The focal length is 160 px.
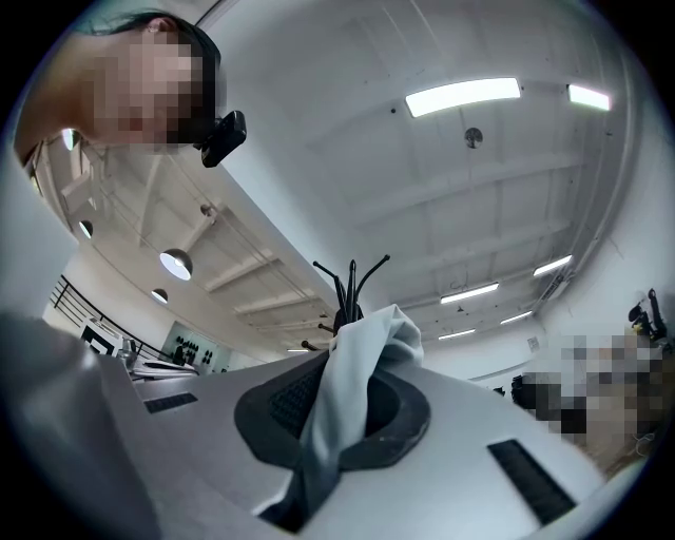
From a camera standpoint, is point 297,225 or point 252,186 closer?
point 252,186

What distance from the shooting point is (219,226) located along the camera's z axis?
2.94 meters

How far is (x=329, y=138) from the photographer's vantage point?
175.7cm

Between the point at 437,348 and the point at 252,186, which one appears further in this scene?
the point at 437,348

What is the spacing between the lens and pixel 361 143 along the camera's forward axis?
1796mm

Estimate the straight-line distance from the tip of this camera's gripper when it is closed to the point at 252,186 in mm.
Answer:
1188

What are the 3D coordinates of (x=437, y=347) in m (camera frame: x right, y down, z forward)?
(3.481, 2.692, 4.801)

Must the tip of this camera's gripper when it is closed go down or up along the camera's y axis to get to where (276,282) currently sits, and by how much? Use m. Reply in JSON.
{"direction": "down", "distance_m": 0.240}

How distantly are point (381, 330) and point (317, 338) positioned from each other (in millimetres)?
6540

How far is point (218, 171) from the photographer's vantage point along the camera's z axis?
743mm

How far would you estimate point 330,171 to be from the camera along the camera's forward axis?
6.946 ft

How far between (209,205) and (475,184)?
4.00 m

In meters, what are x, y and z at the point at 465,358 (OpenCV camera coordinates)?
(4.193, 2.865, 4.052)

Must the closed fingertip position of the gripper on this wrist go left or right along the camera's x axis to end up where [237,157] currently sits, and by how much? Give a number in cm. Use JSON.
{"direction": "left", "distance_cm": 68.5}

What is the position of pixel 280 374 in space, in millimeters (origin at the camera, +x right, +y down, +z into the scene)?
(-30, 53, 70)

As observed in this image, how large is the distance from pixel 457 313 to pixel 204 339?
952.1 centimetres

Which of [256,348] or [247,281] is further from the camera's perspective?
[256,348]

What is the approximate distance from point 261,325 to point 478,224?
7735 mm

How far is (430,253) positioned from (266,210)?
3.13 metres

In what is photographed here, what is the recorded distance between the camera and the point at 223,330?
17.025 feet

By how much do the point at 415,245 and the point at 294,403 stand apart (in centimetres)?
327.5

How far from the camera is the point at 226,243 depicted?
331.7cm

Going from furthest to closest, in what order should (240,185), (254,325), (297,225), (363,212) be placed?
1. (254,325)
2. (363,212)
3. (297,225)
4. (240,185)

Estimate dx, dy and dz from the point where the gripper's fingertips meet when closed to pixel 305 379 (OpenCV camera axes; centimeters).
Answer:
(-1.1, 0.5, -3.1)

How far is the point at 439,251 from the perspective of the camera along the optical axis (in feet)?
9.65

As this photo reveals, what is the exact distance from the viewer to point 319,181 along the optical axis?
2049 mm

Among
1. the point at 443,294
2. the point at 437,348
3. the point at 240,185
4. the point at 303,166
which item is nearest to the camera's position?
the point at 240,185
